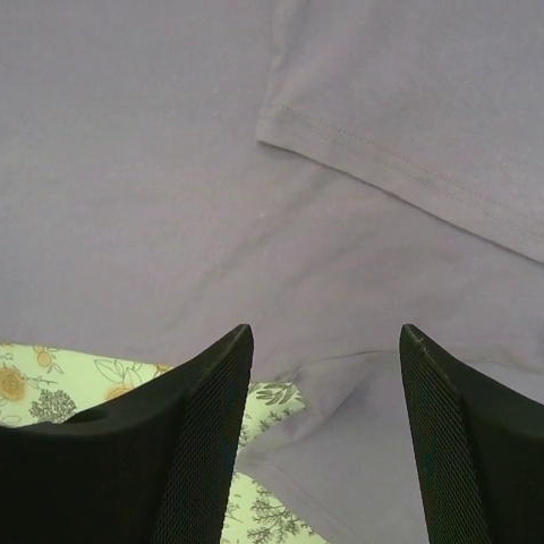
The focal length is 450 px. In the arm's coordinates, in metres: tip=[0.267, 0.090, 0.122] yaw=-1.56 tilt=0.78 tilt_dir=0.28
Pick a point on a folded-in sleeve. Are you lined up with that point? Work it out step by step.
Folded-in sleeve: at (465, 136)
Where the gripper would land if lowered straight down: (376, 286)
Gap right in the picture ≈ 0.046 m
Gap up in the picture ≈ 0.081 m
Picture right, in the arm's axes = (cos(yaw), sin(yaw)) = (cos(-1.56), sin(-1.56)) = (0.011, -1.000)
Picture up, in the arm's axes = (-sin(yaw), cos(yaw)) = (1.000, 0.011)
Move = gap right · picture right + gap up · picture up = 0.046 · (0.011, -1.000) + 0.081 · (1.000, 0.011) = (0.082, -0.045) m
Goal = tip + move = (0.267, 0.090) + (0.082, -0.045) = (0.349, 0.045) m
Distance to move = √(0.082² + (-0.045)²) = 0.094 m
Lined up (within 0.02 m)? 0.094 ≥ 0.02, so no
